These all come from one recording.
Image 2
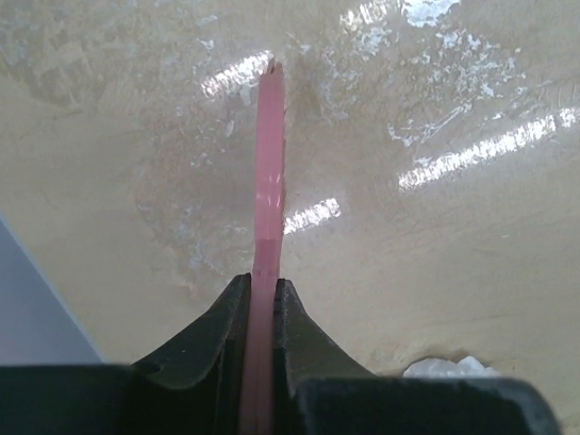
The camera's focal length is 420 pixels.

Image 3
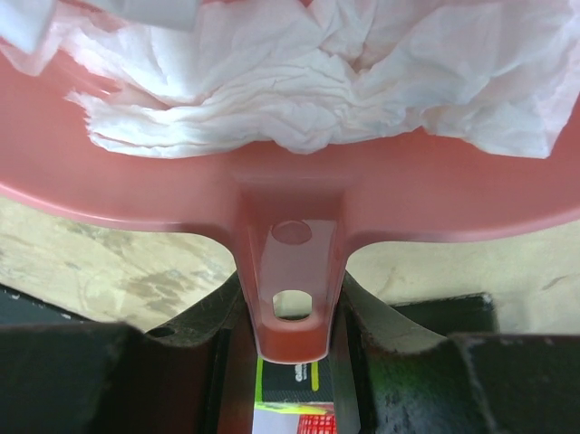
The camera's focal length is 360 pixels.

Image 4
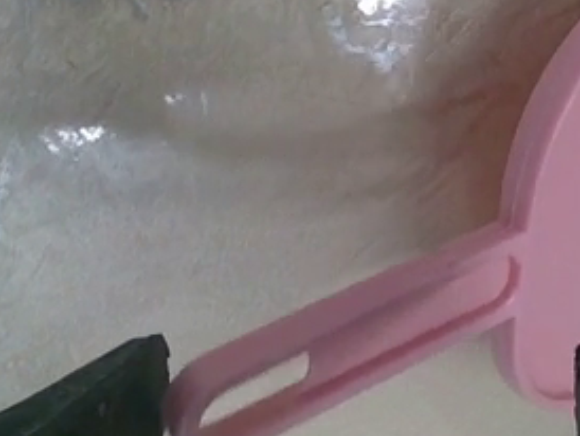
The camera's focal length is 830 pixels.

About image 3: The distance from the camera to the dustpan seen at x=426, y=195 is 7.8 cm.
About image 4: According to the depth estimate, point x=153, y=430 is 14.3 cm from the camera.
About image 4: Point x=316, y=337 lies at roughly 14.9 cm from the camera.
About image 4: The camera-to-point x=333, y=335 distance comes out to 15.1 cm.
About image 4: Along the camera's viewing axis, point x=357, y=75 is 19.2 cm out.
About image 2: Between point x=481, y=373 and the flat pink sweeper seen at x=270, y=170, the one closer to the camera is the flat pink sweeper seen at x=270, y=170.
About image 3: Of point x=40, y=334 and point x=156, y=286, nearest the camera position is point x=40, y=334.
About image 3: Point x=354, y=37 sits 6.6 cm from the camera.
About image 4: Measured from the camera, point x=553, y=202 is 18.2 cm away.
